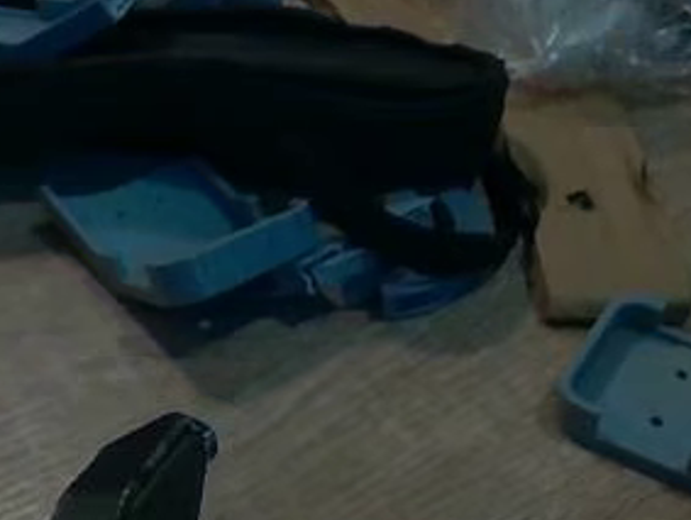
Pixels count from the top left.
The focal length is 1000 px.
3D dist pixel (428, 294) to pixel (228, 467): 3.0 inches
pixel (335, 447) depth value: 9.4 inches
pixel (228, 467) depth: 9.2 inches
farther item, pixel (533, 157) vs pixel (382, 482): Pixel (533, 157)
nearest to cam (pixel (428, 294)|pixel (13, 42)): Pixel (428, 294)
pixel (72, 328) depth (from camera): 10.8 inches
